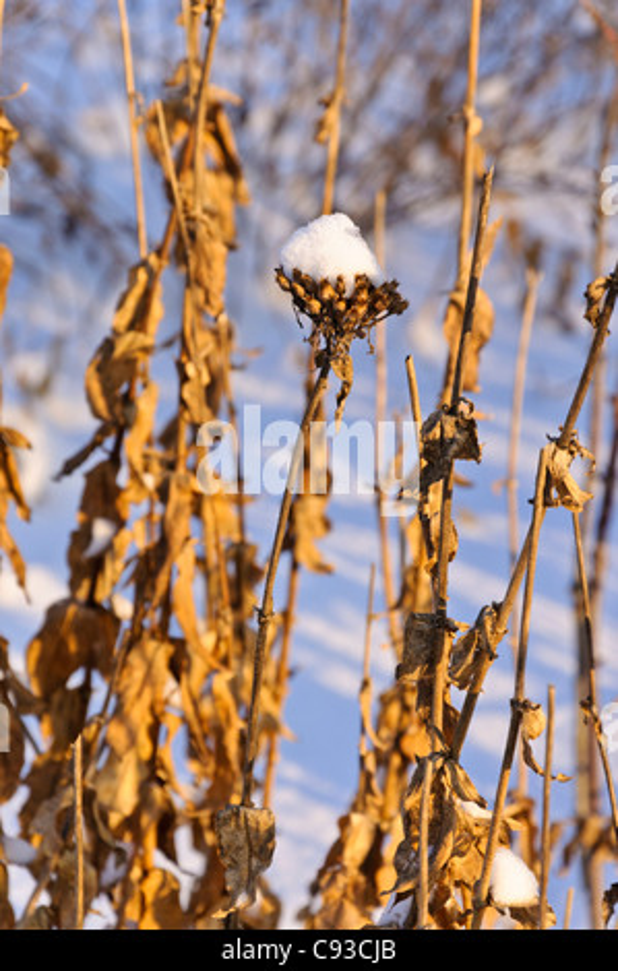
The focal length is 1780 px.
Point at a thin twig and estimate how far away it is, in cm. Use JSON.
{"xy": [449, 476], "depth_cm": 71.4}
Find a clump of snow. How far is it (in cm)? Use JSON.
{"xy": [331, 253], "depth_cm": 70.0}
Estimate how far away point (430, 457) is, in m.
0.714
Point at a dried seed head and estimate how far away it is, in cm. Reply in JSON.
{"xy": [340, 306], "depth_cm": 67.8}
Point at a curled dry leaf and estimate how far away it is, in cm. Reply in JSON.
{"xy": [244, 850], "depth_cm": 75.9}
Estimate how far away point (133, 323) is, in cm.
103.0
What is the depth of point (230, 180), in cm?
112.2
